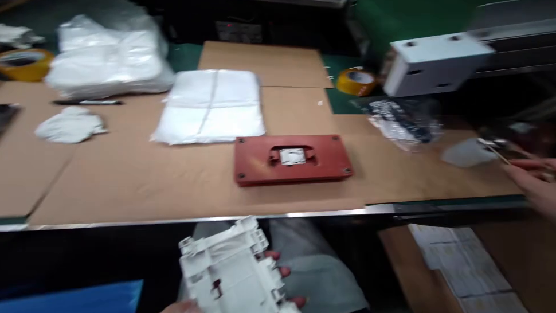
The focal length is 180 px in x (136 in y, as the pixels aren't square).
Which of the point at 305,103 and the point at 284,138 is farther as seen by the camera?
the point at 305,103

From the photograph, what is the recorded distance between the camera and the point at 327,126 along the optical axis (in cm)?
44.3

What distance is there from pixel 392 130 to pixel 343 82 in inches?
9.32

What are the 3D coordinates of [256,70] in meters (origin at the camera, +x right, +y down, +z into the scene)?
(-0.064, -0.352, 0.542)

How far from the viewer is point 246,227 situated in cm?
23.7

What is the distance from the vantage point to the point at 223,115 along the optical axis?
0.423 meters

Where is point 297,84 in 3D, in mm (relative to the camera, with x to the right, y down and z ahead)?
(60, -283, 524)

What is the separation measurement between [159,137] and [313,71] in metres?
0.511

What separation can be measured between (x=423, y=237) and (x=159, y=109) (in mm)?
1005

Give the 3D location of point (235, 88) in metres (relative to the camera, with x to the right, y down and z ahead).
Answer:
(-0.111, -0.240, 0.479)

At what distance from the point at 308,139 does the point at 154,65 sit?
1.509 feet

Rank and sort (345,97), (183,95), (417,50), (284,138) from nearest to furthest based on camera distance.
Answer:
(417,50) < (284,138) < (183,95) < (345,97)

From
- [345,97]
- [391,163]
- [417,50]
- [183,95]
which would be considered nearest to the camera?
[417,50]

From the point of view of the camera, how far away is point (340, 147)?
0.352 metres

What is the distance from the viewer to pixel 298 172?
1.068 feet

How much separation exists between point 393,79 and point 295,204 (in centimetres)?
32.9

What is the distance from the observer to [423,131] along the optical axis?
41.6 cm

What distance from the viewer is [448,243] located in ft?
2.204

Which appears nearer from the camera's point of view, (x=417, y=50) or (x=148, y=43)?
(x=417, y=50)

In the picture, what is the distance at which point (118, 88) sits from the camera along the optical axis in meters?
0.430

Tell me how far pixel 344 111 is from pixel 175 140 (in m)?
0.417

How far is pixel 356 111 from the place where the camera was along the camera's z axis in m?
0.481

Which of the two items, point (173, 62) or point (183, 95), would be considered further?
point (173, 62)
